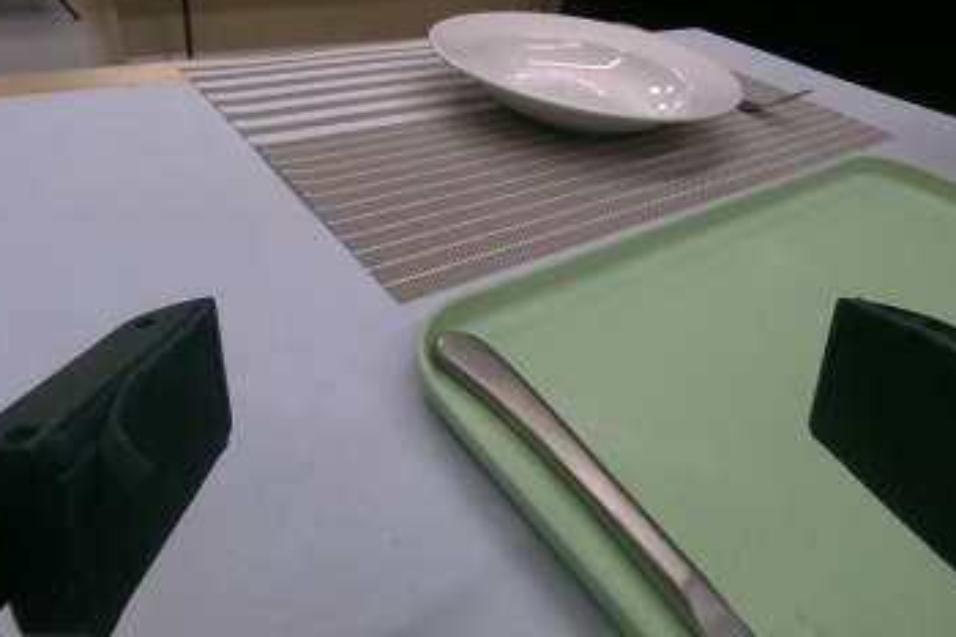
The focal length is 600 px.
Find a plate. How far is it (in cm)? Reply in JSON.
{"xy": [585, 75], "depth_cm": 46.1}
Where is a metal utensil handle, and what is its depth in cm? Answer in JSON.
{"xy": [465, 356], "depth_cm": 20.1}
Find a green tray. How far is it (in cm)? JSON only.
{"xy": [662, 332], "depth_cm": 23.5}
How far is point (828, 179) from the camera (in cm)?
36.3
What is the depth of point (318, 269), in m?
0.25
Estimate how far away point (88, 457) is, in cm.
6.0
